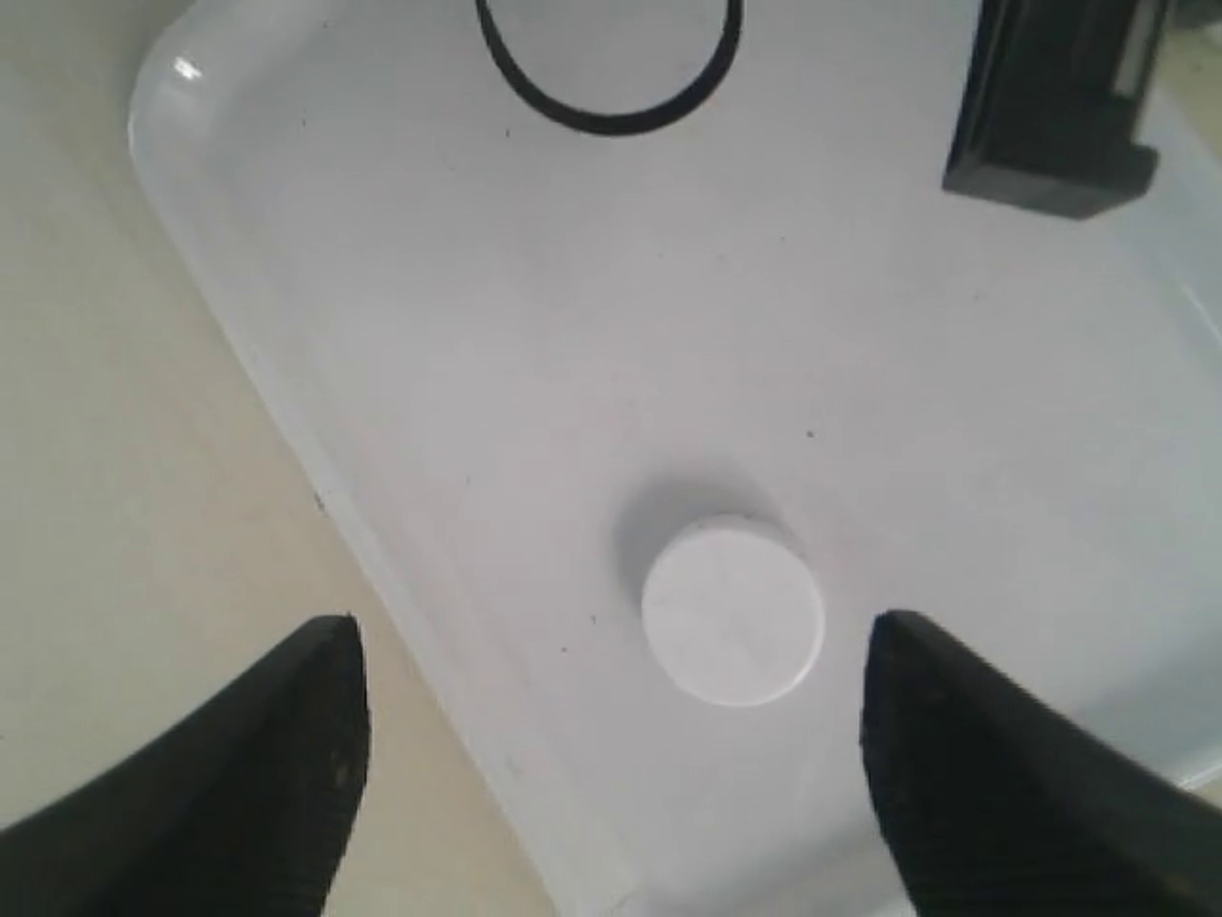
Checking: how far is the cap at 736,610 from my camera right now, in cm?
That's 21.6 centimeters.
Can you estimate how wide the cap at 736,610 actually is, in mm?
About 41 millimeters across.
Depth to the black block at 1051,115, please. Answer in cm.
Roughly 10.9 centimeters.
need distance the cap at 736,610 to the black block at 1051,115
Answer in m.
Around 0.134 meters.
